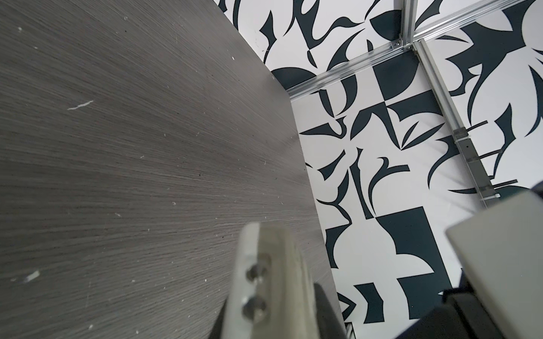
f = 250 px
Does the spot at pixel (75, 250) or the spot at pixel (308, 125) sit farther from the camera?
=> spot at pixel (308, 125)
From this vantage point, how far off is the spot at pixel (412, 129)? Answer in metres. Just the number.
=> 0.768
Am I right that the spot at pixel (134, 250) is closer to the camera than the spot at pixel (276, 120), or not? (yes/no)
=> yes
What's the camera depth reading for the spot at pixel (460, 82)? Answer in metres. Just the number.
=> 0.734
